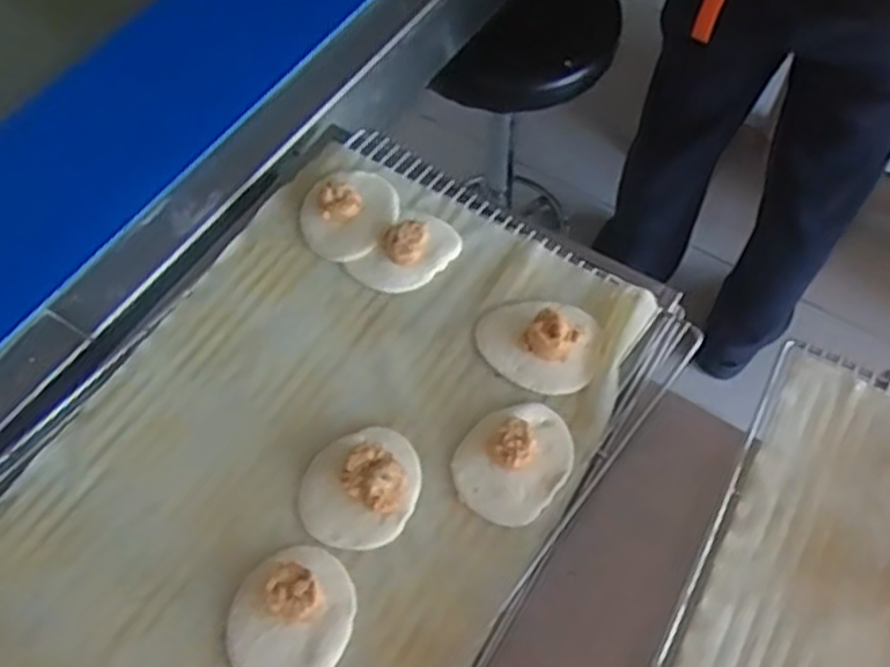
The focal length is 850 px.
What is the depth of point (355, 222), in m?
0.785
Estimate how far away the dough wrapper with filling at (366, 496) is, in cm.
68.0
